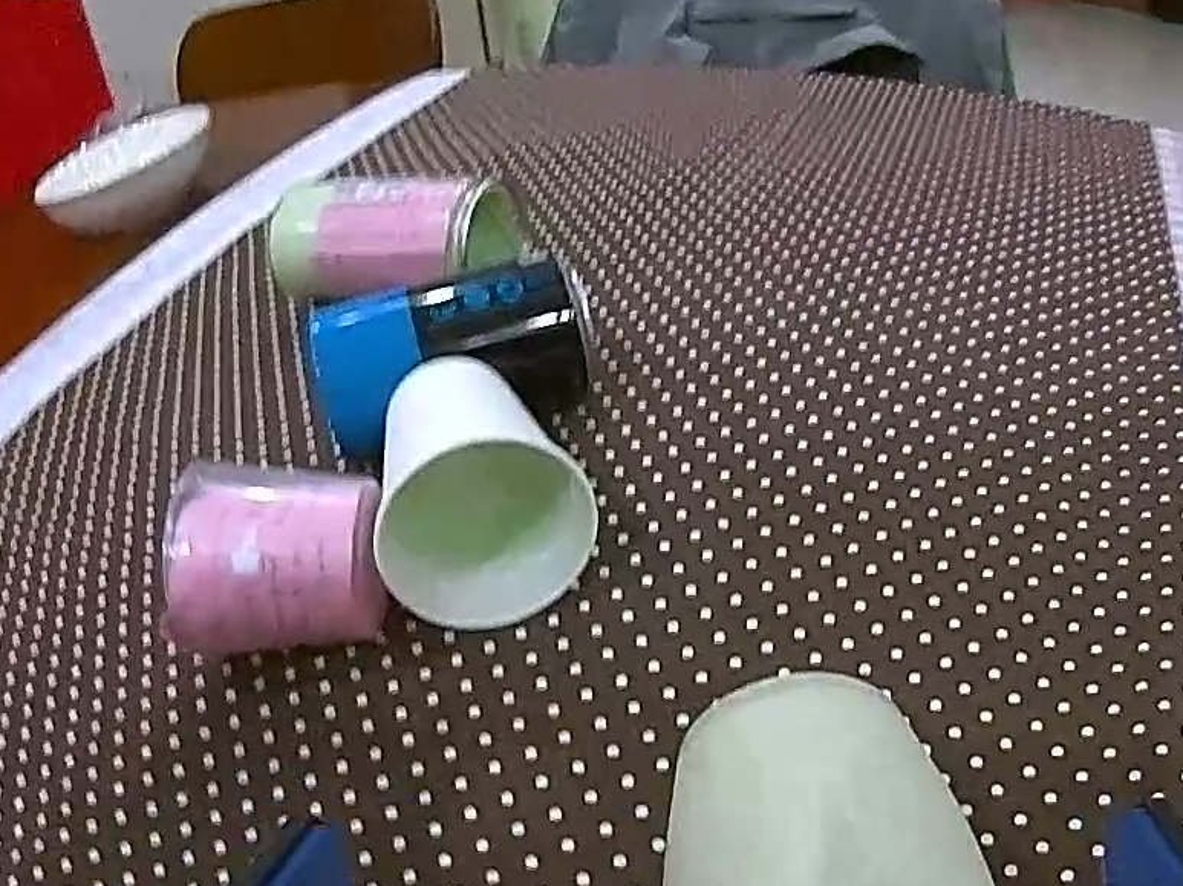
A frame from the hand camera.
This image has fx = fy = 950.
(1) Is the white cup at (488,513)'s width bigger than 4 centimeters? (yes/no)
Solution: Yes.
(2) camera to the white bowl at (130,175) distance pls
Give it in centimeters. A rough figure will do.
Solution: 58 centimeters.
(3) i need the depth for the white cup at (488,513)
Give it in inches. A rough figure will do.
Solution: 12 inches.
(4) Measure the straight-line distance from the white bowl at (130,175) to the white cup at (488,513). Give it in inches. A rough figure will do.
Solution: 21 inches.
